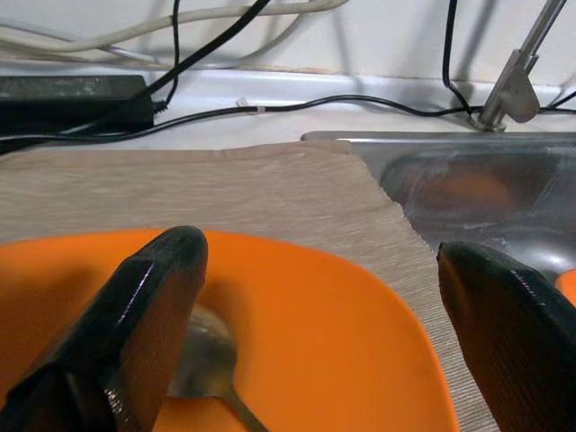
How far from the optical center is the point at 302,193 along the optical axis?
0.281 meters

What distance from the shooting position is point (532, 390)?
64 mm

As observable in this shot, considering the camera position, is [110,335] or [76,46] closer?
[110,335]

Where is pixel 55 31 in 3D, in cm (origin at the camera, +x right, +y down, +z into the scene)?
(-20.3, -16.4, 30.8)

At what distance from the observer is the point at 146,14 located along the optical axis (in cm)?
31.7

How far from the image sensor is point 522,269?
0.074 m

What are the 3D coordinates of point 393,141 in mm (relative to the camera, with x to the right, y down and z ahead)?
(109, -84, 385)

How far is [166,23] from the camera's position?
302 millimetres

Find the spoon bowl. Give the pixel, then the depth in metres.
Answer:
[202, 363], 0.161 metres

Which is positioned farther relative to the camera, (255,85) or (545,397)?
(255,85)

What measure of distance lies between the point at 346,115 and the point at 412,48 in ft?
0.386

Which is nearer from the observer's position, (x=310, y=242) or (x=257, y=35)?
(x=310, y=242)

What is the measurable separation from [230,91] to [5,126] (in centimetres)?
19.9

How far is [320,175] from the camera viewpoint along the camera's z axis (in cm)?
30.2

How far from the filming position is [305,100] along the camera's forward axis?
41.3 centimetres

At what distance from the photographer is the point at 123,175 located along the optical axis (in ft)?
0.870

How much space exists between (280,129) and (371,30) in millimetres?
159

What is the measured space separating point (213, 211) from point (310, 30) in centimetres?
24.9
